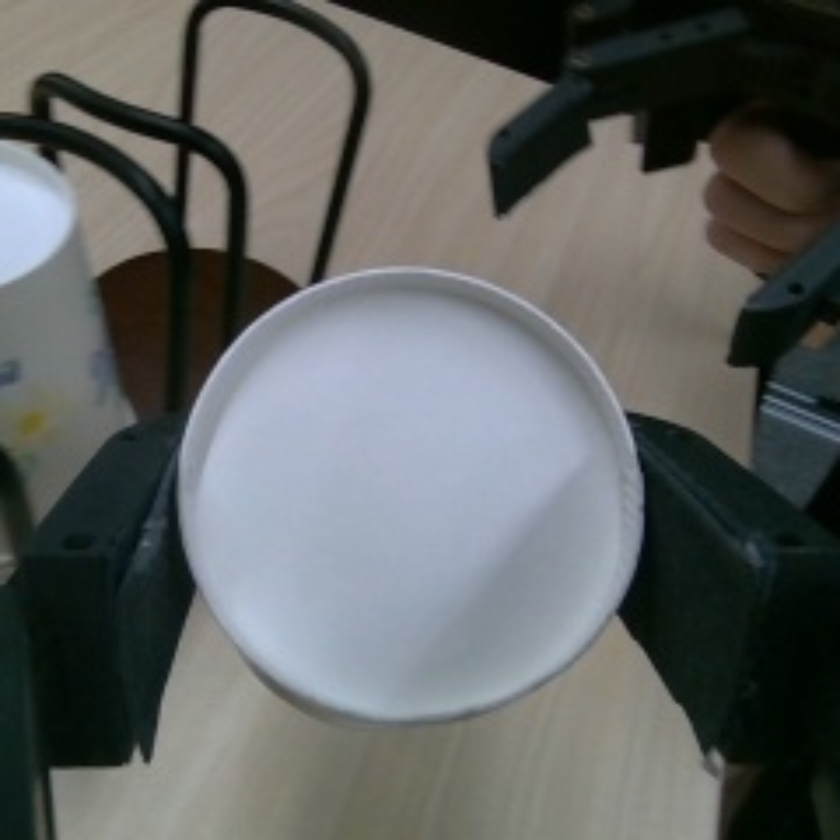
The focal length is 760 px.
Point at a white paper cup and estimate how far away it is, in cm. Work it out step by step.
Location: (411, 491)
Endpoints: (290, 299), (526, 692)
Size in the image = sqrt((526 - 290)^2 + (692 - 299)^2) = 458 px
Physical size: about 4.9 cm
Distance from the camera = focal length * physical size / size in the image = 760 * 4.9 / 458 = 8.1 cm
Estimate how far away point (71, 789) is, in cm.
21.0
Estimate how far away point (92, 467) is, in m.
0.086
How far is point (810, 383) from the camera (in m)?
1.310
